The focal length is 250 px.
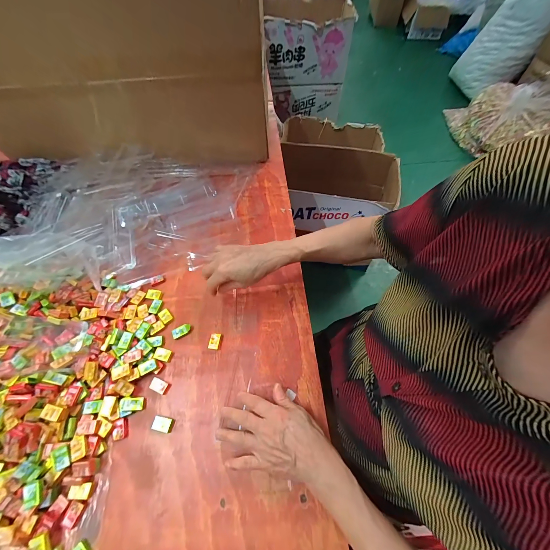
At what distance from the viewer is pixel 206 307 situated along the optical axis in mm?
448

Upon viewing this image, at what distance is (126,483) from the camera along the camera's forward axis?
32.8 cm

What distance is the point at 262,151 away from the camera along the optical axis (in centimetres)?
62.3

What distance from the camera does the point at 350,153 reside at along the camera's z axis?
110.8 cm

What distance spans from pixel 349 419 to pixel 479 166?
35.8 centimetres

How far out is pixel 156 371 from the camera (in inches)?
15.45

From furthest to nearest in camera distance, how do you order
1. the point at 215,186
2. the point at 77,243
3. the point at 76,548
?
the point at 215,186 → the point at 77,243 → the point at 76,548

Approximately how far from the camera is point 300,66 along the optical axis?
152.7 centimetres

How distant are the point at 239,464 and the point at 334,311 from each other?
2.940 feet

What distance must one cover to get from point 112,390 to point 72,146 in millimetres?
532

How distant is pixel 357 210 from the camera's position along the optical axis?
3.215ft

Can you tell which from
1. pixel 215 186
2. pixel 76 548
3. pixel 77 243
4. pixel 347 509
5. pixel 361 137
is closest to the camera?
pixel 347 509

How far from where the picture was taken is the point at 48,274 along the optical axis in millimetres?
466

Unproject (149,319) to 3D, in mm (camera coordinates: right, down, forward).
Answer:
(-216, 76, 429)

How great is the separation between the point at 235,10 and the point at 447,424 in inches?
26.12

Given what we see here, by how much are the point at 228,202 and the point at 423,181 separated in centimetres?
161.8

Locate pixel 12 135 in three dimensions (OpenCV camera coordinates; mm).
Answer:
(-551, -293, 525)

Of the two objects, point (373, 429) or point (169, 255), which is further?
point (169, 255)

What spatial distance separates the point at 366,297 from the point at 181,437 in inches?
37.88

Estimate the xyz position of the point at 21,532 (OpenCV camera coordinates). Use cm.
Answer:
(-29.7, 30.1, 29.4)

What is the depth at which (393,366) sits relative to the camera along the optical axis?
0.995 feet

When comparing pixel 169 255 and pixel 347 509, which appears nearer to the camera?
pixel 347 509

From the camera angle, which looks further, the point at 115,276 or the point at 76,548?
the point at 115,276
